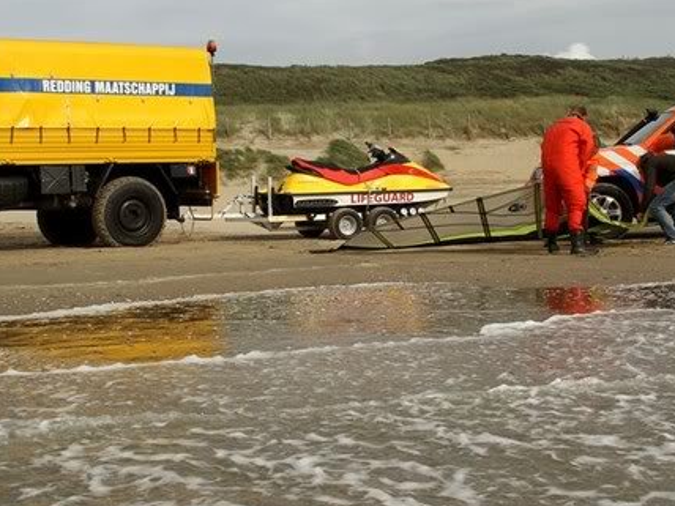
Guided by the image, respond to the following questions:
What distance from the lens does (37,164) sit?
14100 millimetres

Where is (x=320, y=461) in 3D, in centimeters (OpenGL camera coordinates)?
(-7, -82, -421)

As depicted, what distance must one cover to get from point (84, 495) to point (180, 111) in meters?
11.7

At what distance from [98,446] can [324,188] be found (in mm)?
10710

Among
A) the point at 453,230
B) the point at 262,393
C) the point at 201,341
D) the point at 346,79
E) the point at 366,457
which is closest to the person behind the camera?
the point at 366,457

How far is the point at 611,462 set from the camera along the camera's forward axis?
13.6 feet

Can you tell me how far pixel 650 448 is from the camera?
14.1 ft

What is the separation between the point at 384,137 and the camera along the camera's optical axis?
34.0 meters

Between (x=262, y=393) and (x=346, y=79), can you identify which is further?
(x=346, y=79)

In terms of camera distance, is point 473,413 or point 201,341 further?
point 201,341

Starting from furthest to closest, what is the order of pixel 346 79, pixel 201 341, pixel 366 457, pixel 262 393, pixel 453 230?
pixel 346 79
pixel 453 230
pixel 201 341
pixel 262 393
pixel 366 457

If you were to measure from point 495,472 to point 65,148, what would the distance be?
442 inches

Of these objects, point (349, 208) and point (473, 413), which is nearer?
point (473, 413)

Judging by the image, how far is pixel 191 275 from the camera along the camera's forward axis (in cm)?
1101

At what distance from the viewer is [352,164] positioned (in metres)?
28.5

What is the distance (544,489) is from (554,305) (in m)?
4.65

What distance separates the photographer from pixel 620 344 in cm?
658

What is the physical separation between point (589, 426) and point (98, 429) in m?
2.16

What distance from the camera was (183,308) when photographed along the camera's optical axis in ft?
28.0

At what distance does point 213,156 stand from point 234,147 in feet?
50.4

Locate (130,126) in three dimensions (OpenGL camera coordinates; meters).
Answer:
(-2.86, 1.74, -14.64)

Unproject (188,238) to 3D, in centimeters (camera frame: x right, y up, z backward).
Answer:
(-230, 22, -1637)

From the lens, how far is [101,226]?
14449 mm
